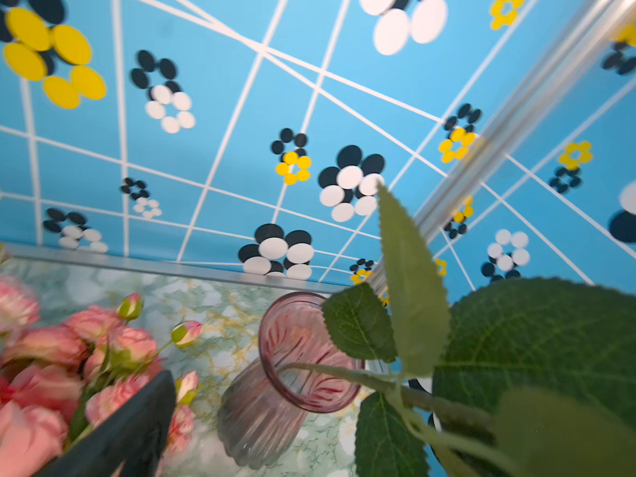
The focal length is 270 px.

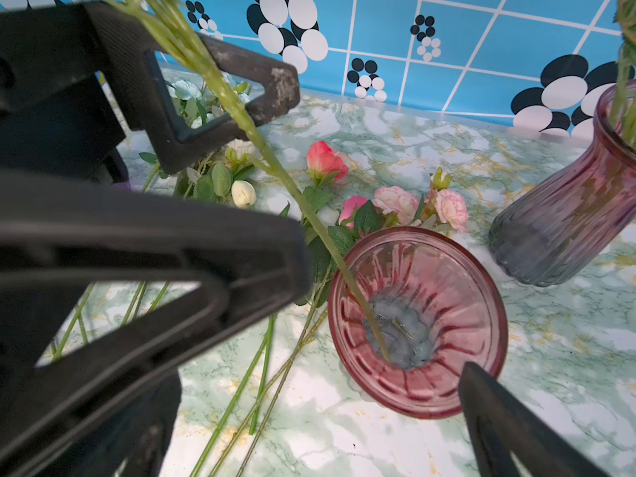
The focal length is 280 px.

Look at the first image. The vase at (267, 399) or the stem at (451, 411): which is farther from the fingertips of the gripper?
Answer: the vase
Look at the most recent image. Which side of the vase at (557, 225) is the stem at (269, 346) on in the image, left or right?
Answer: left
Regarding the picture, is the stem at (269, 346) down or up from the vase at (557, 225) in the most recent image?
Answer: down
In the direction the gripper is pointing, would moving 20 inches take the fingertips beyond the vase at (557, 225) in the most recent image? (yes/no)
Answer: yes
